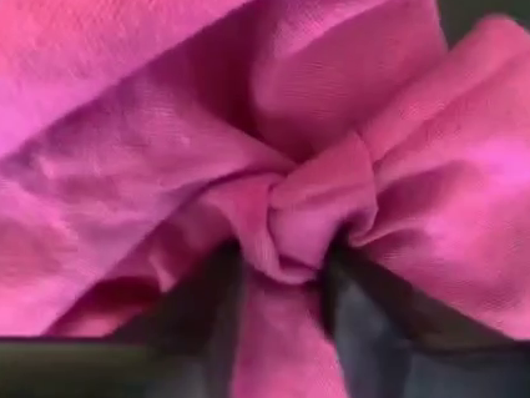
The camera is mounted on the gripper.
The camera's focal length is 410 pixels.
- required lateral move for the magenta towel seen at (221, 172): Left.
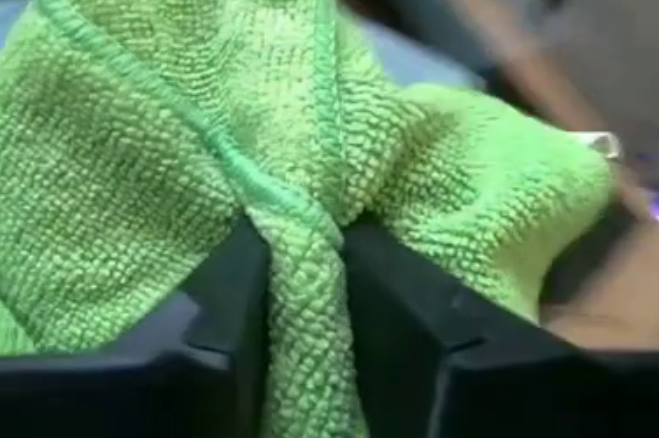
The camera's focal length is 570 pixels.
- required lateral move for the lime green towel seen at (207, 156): Left.
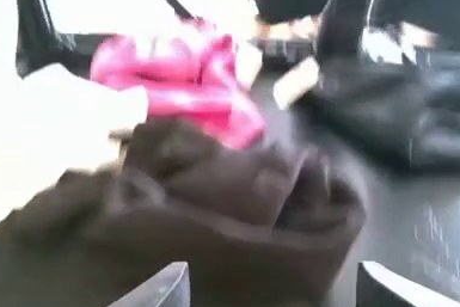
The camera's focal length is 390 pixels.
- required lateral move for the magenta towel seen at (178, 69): Left.
